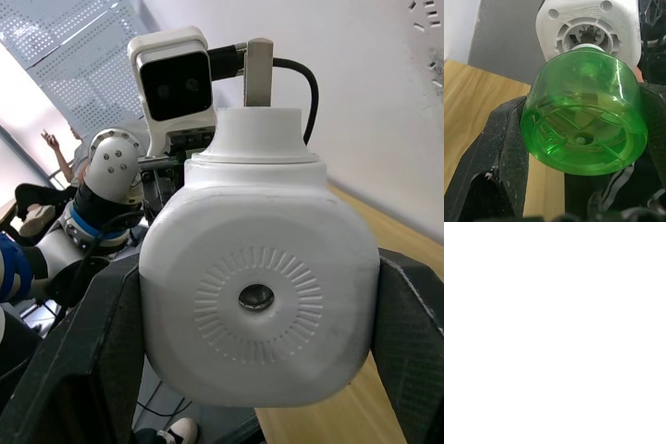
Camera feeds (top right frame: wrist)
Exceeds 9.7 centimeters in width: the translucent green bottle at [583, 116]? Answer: No
